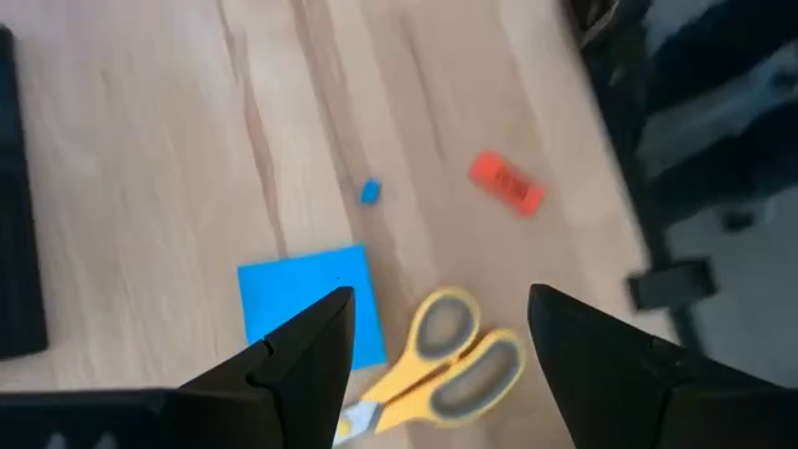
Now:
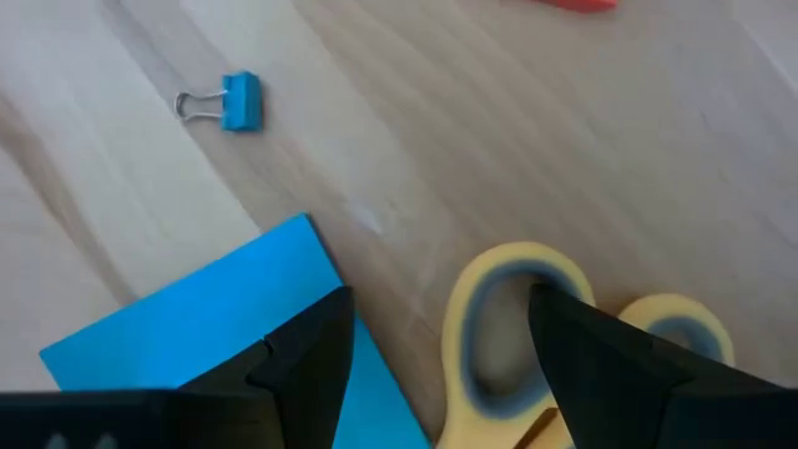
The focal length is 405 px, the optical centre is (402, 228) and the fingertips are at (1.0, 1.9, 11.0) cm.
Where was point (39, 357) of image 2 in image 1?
[236, 268]
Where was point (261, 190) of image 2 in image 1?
[361, 229]
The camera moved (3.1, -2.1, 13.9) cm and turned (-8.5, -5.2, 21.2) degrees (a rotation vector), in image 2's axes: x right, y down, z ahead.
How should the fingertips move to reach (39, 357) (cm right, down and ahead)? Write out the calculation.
In image 1: (236, 268)
Lens distortion: small
Without the rotation = (236, 268) rotated by (8.5, 5.2, -21.2) degrees = (292, 257)
Disparity in x = 292 - 39 = 253 px
Pixels from centre = 292 - 402 = -110 px
Depth = (focal length * move right - pixels from centre * move ahead) / disparity = (405 * 3.1 - (-110) * 13.9) / 253 = (1255.5 - (-1529)) / 253 = 2784.5 / 253 = 11.0 cm
Right of the camera = (x - centre x) * depth / focal length = (39 - 402) * 11.0 / 405 = -9.9 cm
Down from the camera = (y - centre y) * depth / focal length = (357 - 228) * 11.0 / 405 = 3.5 cm
Offset = (right, down, depth) - fingertips = (-9.9, 3.5, 11.0) - (1.0, 1.9, 11.0) = (-10.9, 1.6, 0.0) cm
Between the fingers? no
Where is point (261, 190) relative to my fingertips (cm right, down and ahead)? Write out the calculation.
In image 1: (361, 229)
Lens distortion: small
Without the rotation = (361, 229) rotated by (8.5, 5.2, -21.2) degrees = (389, 178)
Disparity in x = 389 - 261 = 128 px
Pixels from centre = 389 - 402 = -13 px
Depth = (focal length * move right - pixels from centre * move ahead) / disparity = (405 * 3.1 - (-13) * 13.9) / 128 = (1255.5 - (-180.7)) / 128 = 1436.2 / 128 = 11.2 cm
Right of the camera = (x - centre x) * depth / focal length = (261 - 402) * 11.2 / 405 = -3.9 cm
Down from the camera = (y - centre y) * depth / focal length = (190 - 228) * 11.2 / 405 = -1.1 cm
Offset = (right, down, depth) - fingertips = (-3.9, -1.1, 11.2) - (1.0, 1.9, 11.0) = (-4.9, -3.0, 0.2) cm
Between the fingers? no
